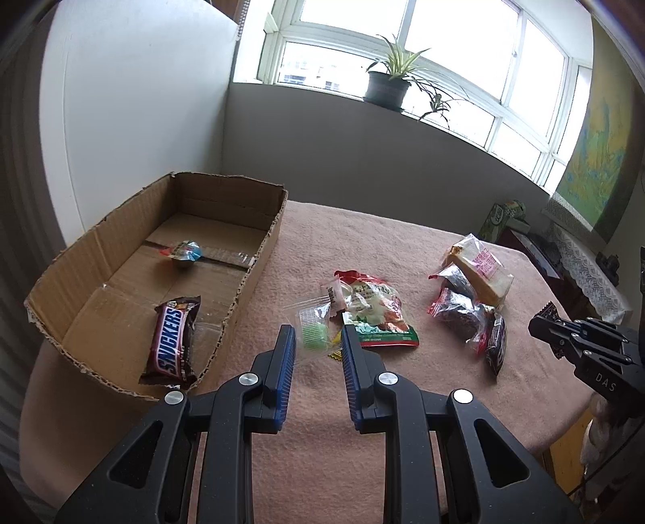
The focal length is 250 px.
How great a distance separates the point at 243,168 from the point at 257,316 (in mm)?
697

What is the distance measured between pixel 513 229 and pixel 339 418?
42.98 inches

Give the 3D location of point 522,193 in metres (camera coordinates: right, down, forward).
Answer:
(0.963, -0.348, 0.829)

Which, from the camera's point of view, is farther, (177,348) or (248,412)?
(177,348)

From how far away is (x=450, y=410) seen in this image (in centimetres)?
6.1

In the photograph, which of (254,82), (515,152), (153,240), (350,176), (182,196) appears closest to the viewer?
(153,240)

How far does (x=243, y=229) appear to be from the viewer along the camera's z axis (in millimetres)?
304

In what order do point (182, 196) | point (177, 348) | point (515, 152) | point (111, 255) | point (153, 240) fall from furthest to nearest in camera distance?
point (515, 152) > point (182, 196) > point (153, 240) > point (111, 255) > point (177, 348)

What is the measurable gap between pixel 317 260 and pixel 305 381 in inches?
5.93

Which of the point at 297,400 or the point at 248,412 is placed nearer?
the point at 248,412

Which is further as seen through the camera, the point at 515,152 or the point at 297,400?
the point at 515,152

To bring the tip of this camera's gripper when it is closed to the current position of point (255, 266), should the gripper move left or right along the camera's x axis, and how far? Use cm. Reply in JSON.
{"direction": "left", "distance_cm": 4.5}

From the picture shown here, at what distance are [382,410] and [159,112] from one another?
1.600ft

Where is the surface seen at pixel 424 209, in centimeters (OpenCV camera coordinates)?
(42.0, -22.8, 89.3)

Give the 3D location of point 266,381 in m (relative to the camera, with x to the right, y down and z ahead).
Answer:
(-0.017, 0.038, 0.076)

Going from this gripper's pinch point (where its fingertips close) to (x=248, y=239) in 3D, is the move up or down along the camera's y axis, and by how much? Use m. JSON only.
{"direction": "up", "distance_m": 0.069}

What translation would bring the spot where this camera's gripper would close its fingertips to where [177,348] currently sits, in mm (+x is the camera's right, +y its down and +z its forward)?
(-95, 20, 12)

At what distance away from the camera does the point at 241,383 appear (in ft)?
0.246

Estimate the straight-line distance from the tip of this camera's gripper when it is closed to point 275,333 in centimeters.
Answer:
8.1

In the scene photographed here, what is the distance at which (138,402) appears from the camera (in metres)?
0.087

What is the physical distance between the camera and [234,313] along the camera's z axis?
5.60 inches

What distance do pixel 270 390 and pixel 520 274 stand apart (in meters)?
0.557

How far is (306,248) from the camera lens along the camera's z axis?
306 millimetres

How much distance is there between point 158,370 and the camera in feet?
0.425

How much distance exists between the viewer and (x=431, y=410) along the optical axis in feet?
0.213

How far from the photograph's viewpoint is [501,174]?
78.2 cm

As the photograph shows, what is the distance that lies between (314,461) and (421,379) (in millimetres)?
119
